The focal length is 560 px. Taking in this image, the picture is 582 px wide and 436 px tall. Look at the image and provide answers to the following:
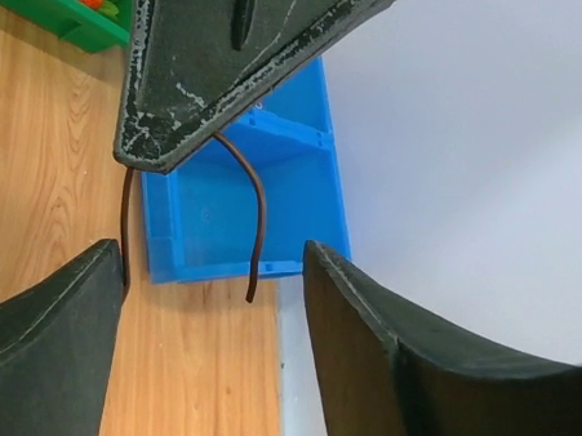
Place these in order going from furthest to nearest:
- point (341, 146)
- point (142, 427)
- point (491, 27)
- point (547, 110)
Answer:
point (341, 146) > point (491, 27) > point (547, 110) > point (142, 427)

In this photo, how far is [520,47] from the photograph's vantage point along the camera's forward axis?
65.6 centimetres

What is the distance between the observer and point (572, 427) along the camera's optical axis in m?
0.05

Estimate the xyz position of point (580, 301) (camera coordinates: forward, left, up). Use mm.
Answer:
(575, -274, -79)

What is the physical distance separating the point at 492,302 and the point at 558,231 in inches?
3.81

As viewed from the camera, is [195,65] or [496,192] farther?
[496,192]

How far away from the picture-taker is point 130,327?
1.665 ft

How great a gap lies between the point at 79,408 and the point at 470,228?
0.59 m

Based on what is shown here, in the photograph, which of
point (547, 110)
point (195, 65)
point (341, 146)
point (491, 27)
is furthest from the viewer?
point (341, 146)

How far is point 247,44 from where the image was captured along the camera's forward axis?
117 mm

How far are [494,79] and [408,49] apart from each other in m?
0.12

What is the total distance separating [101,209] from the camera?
1.638ft

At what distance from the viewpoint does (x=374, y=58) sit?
0.75 m

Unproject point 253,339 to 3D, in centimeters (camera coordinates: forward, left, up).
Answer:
(66.2, 4.6, -14.4)

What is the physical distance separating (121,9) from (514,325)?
50.2 centimetres

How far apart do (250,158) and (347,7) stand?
1.752 feet

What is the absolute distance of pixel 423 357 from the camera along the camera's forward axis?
2.95 inches

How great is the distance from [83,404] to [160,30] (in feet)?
0.26

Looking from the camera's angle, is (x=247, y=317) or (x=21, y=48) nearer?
(x=21, y=48)

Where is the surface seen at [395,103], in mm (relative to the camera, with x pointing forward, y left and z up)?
(721, -130, 146)

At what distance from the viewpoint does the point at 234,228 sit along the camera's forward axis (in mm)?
660

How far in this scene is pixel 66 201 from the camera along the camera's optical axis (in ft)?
1.53

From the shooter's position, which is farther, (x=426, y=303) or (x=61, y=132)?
(x=426, y=303)
